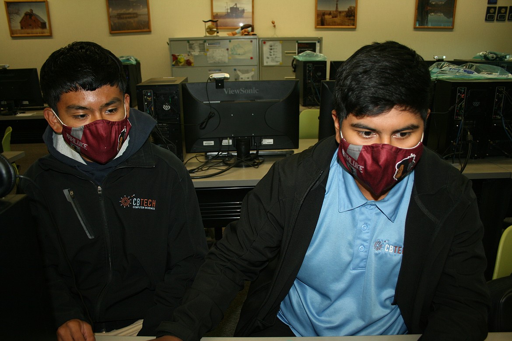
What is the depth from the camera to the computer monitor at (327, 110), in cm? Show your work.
Edge pixels: (327, 80), (326, 137)
Physical span across the view ~ 34.3 cm
Span in the image = sqrt((327 - 326)**2 + (137 - 80)**2) = 57 px
Focal length ~ 360 px
Distance = focal length * physical span / span in the image = 360 * 34.3 / 57 = 216.6 cm
